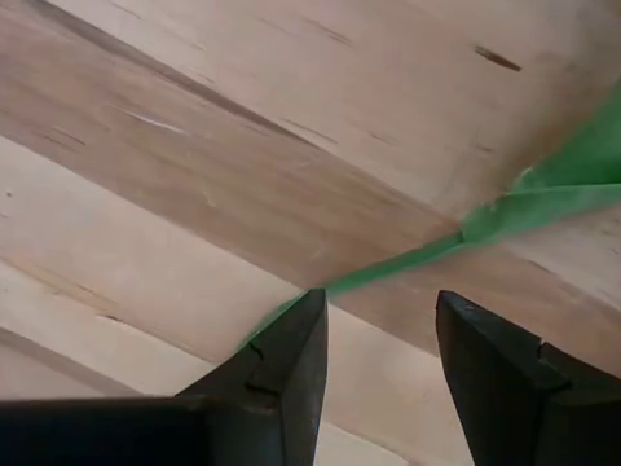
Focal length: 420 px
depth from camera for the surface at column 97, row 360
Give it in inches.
7.3 in
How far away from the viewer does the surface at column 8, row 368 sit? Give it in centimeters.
20.5 cm
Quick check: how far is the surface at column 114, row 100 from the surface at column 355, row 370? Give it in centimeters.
11.3 cm
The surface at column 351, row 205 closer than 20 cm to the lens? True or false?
true
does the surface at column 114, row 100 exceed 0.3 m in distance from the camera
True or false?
false
